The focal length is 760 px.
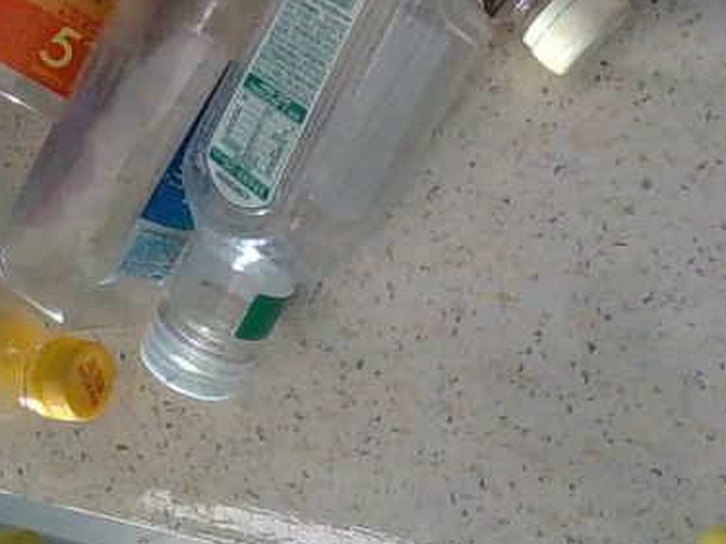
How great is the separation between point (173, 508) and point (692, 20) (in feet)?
0.860

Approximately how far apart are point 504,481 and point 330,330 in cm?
8.3

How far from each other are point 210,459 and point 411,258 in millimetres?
113

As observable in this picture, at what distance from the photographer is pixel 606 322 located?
10.06 inches

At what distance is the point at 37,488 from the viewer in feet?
1.057

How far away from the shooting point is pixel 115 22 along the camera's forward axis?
0.880 ft

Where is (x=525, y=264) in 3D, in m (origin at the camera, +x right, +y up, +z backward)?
(0.056, 0.003, -0.264)

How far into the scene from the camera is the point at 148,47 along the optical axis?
26.8cm

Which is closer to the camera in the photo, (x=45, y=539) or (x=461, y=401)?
(x=461, y=401)

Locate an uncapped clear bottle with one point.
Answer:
(293, 161)

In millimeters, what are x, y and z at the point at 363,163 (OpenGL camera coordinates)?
(0, 32, -228)

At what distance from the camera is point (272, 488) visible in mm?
290

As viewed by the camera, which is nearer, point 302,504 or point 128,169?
point 128,169

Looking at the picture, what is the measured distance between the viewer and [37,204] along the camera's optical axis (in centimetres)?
26.4

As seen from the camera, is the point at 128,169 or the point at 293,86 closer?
the point at 293,86

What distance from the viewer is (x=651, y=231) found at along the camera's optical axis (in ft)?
0.828

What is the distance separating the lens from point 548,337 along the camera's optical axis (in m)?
0.261

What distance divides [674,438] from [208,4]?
21.8 centimetres
